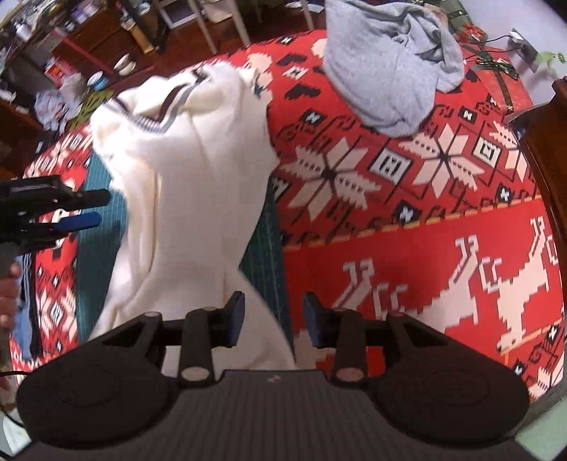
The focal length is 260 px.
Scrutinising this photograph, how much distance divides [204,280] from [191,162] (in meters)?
0.126

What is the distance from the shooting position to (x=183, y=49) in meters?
1.143

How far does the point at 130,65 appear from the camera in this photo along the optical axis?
1.206m

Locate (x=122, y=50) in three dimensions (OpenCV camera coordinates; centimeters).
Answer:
(-96.1, -116.8, 114.9)

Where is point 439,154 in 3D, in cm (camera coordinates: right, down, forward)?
(17.3, -8.5, 22.6)

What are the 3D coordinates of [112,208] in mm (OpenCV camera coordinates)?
(-216, -36, 303)

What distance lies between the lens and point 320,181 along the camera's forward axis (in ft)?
0.815

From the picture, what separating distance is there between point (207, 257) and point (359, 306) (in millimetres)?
142

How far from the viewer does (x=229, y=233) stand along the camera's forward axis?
0.243 m

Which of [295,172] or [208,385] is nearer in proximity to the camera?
[208,385]

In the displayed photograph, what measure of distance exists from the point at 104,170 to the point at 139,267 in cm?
18.6

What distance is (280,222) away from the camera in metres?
0.249

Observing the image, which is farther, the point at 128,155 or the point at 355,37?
the point at 128,155

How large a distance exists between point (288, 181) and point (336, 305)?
12.7 centimetres

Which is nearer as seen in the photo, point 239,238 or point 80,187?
point 239,238

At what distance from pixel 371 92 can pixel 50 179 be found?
0.316 metres

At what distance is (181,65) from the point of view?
3.590 feet

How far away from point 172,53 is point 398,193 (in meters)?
1.536

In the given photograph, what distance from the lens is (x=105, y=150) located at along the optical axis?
28.9 centimetres

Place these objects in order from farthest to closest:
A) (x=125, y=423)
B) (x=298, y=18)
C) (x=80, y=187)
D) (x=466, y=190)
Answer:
(x=298, y=18) > (x=80, y=187) > (x=466, y=190) > (x=125, y=423)

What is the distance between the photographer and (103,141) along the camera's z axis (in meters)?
0.286

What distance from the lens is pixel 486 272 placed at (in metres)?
0.189

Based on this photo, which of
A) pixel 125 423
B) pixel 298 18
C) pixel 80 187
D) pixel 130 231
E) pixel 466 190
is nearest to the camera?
pixel 125 423
